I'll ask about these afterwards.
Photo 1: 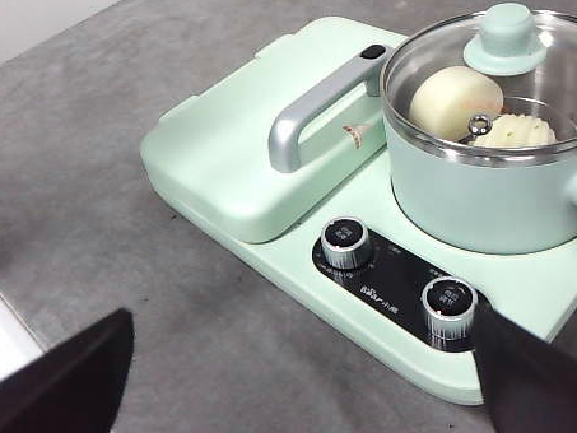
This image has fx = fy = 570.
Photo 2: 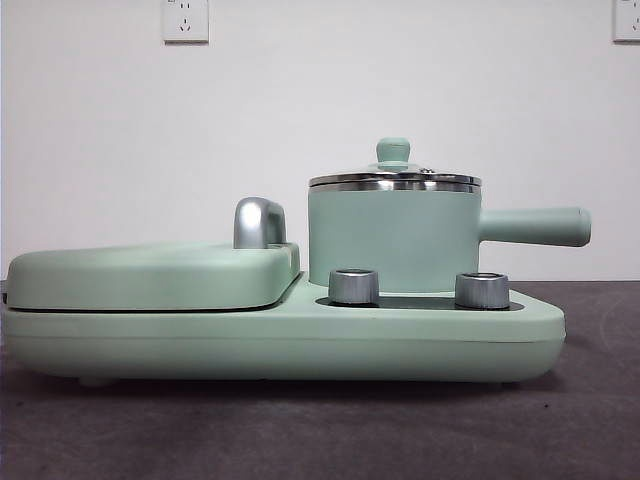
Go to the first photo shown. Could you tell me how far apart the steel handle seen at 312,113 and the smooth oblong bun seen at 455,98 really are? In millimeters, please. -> I'd say 102 millimetres.
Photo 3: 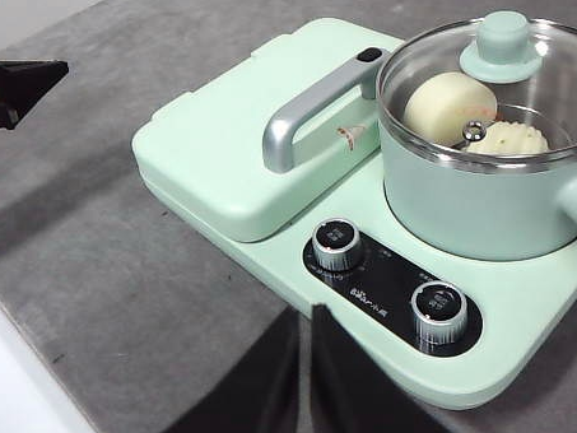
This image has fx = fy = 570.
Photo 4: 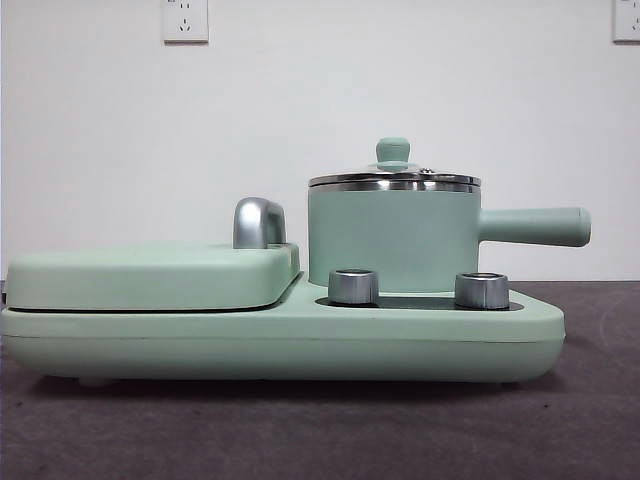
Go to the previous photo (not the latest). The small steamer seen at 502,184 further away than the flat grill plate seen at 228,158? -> No.
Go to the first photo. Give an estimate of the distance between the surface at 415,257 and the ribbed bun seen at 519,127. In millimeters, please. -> It's about 108 millimetres.
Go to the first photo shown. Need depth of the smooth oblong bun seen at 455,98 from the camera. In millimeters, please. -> 399 millimetres or so.
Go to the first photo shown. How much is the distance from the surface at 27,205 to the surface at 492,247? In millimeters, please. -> Just about 465 millimetres.
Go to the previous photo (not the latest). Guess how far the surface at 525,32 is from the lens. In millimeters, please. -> That's 338 millimetres.
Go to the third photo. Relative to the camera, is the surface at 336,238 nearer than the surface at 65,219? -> Yes.
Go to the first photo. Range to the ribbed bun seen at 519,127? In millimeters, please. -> Maybe 358 millimetres.
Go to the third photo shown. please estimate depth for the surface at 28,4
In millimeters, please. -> 1460 millimetres or so.
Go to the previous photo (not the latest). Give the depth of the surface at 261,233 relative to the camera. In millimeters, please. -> 422 millimetres.
